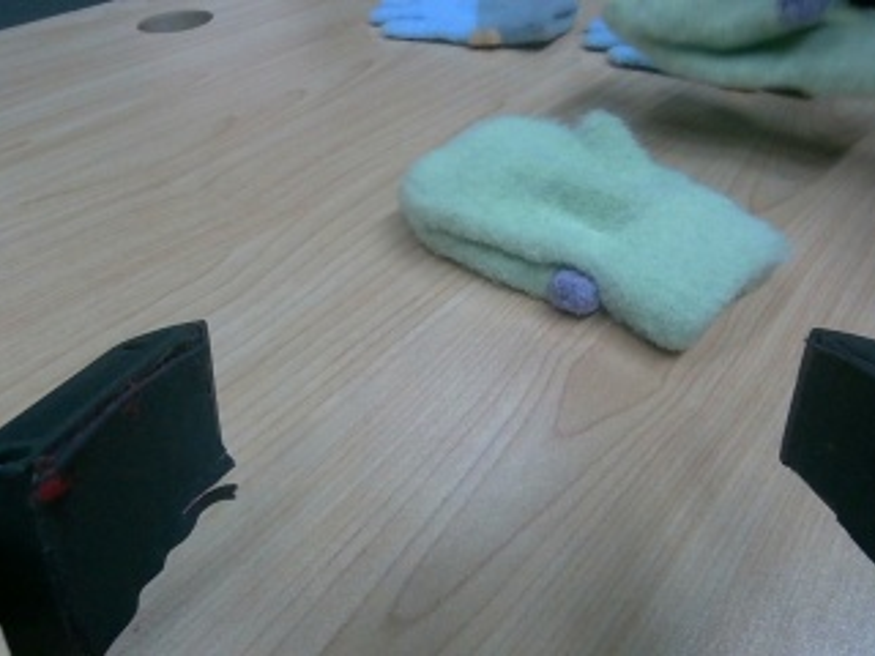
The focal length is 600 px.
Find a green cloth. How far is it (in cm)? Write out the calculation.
Location: (540, 198)
Opposite edges: (446, 145), (739, 291)
Size in the image = sqrt((739 - 446)^2 + (291 - 145)^2) = 327 px
Actual size ≈ 10.5 cm
Distance from the camera = focal length * actual size / size in the image = 600 * 10.5 / 327 = 19.3 cm
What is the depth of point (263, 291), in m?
0.19
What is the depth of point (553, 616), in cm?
11.8
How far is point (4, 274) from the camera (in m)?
0.20
